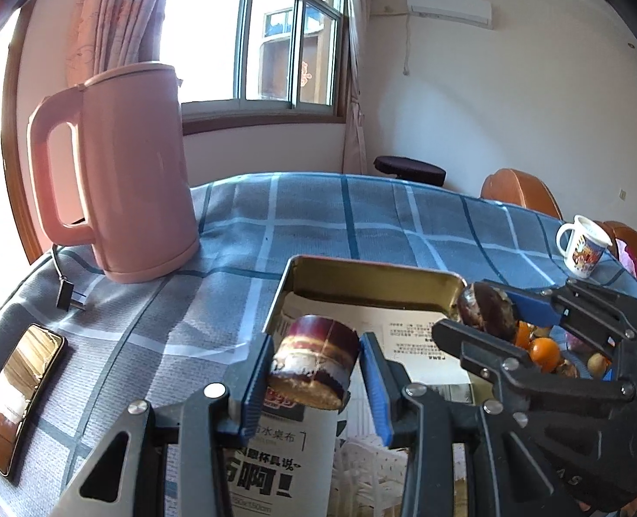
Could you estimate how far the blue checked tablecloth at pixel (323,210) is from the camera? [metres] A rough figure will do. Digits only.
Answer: 0.35
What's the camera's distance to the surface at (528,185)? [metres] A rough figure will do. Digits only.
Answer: 1.05
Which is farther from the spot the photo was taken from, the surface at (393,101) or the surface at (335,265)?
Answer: surface at (393,101)
